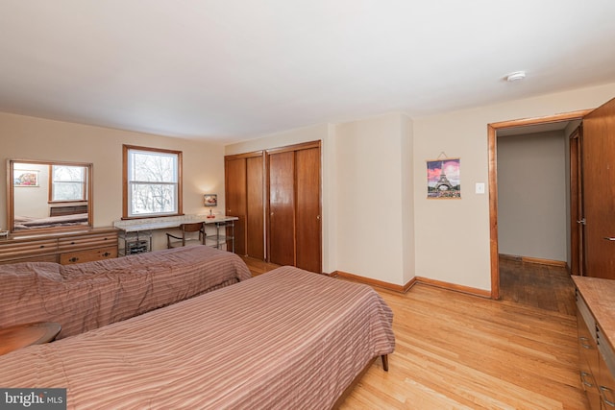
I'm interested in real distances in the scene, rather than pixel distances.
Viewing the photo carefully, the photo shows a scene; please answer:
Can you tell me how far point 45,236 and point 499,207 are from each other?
7.15m

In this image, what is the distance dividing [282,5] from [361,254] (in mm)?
3108

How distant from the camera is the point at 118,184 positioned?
4.14 meters

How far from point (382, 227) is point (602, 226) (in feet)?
6.50

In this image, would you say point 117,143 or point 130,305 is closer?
point 130,305

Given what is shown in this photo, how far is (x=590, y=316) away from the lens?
144cm

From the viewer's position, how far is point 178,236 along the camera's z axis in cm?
476

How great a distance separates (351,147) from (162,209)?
11.9ft

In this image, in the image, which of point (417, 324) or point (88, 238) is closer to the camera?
point (417, 324)

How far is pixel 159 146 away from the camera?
179 inches

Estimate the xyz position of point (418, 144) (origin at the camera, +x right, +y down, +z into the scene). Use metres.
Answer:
(1.59, -0.87, 3.60)

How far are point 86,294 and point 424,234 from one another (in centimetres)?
379

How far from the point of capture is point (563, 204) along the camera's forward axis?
4.17m

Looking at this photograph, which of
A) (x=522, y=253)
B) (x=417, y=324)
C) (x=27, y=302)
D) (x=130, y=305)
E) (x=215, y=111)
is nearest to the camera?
(x=27, y=302)

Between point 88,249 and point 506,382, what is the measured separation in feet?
15.9

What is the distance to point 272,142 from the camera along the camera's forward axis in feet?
15.0

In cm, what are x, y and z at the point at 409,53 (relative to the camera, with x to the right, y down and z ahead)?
(77, -114, 189)

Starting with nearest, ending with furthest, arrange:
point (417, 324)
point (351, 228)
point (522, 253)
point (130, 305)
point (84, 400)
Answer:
1. point (84, 400)
2. point (130, 305)
3. point (417, 324)
4. point (351, 228)
5. point (522, 253)

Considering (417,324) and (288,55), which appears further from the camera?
(417,324)

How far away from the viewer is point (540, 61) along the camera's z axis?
202 centimetres

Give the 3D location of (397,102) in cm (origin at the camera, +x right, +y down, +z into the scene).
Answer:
(104, -120, 292)

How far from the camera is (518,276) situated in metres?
3.83

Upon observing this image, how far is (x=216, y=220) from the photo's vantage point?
4.76 metres
